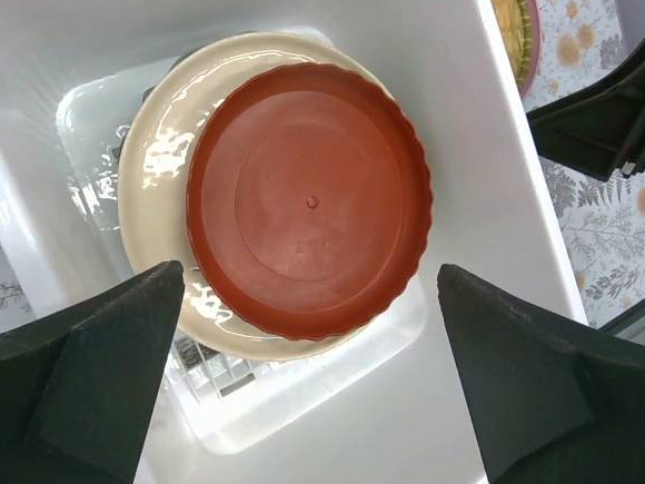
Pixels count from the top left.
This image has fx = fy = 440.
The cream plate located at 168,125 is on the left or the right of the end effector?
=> Left
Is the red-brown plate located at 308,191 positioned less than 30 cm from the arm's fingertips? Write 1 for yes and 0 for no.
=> 1
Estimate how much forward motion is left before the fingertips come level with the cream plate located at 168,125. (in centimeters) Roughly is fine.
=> 12 cm
